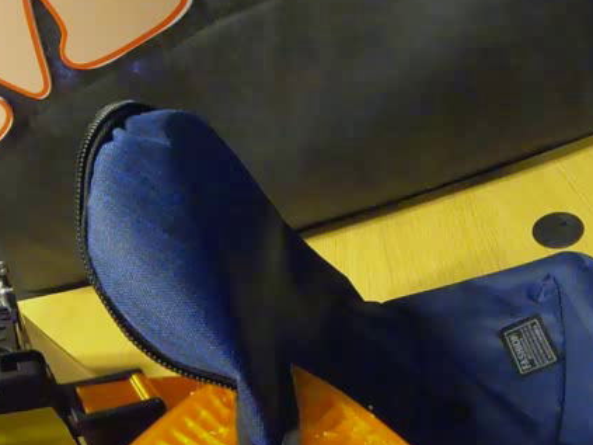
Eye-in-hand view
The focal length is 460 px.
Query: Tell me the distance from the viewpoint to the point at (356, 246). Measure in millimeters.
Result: 515
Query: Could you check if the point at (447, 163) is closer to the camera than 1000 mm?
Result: yes
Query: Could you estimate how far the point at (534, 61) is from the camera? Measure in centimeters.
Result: 38.7
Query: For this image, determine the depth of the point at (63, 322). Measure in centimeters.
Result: 63.8
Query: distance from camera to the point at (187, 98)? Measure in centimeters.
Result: 42.1
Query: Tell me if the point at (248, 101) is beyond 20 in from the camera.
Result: no
